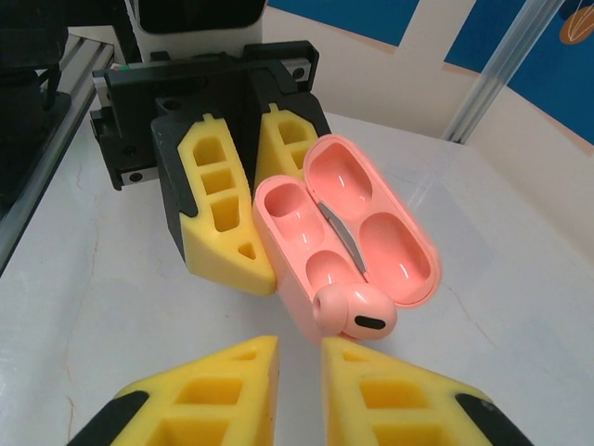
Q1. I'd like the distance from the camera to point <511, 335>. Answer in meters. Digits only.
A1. 0.374

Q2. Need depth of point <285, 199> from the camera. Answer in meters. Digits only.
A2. 0.124

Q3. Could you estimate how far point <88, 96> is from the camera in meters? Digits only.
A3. 0.460

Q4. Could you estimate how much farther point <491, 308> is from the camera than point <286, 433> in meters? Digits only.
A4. 0.159

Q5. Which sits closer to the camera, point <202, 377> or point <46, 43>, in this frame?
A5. point <202, 377>

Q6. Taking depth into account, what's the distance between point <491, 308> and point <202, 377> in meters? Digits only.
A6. 0.405

